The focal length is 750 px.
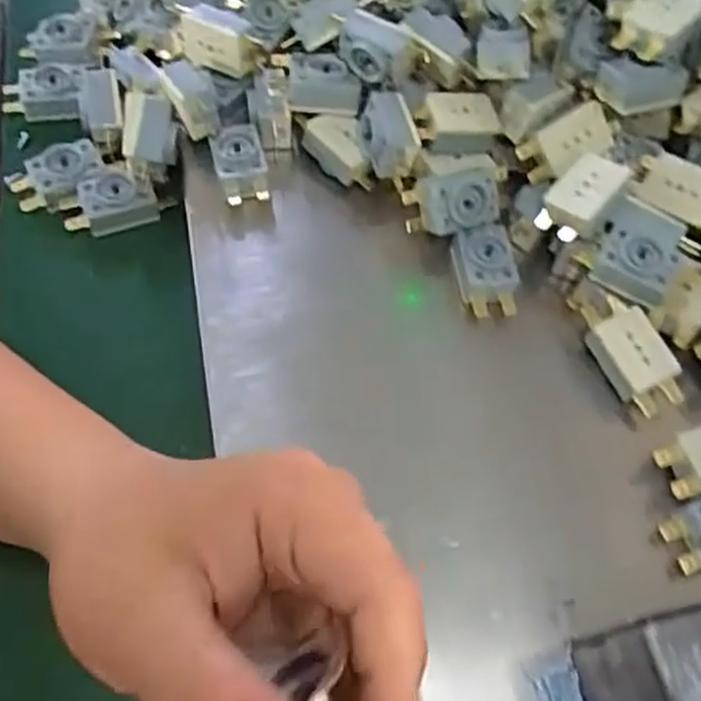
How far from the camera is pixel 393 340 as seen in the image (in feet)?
1.256

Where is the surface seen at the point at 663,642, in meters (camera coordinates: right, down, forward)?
(0.097, 0.090, 0.238)

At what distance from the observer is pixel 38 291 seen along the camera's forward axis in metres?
0.415

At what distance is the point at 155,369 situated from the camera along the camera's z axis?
430 millimetres

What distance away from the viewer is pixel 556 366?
38.3 centimetres

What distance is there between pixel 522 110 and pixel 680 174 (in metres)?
0.085

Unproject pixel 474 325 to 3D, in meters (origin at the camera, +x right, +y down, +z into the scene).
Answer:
(0.064, -0.013, 0.389)

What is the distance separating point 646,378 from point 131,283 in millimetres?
266

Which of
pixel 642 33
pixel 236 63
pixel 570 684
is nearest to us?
pixel 570 684

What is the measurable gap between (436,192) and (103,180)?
181 millimetres

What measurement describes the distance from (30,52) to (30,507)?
338mm

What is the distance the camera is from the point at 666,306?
362 mm

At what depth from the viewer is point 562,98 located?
1.258 ft

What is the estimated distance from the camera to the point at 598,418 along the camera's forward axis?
37.3 cm

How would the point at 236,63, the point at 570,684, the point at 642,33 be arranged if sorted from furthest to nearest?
the point at 236,63
the point at 642,33
the point at 570,684

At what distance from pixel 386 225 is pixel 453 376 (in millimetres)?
91

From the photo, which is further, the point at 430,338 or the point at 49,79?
the point at 49,79

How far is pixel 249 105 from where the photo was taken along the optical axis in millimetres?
409

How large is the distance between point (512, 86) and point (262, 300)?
6.68 inches

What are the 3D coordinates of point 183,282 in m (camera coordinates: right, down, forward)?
(-0.089, -0.037, 0.401)

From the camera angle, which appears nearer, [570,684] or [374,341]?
[570,684]

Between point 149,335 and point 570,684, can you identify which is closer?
point 570,684

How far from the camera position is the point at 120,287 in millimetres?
407
